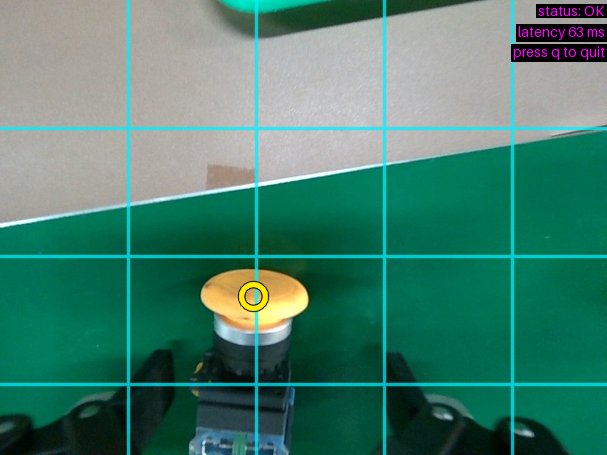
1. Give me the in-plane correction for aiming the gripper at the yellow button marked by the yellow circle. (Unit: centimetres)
left 0.8cm, up 3.9cm
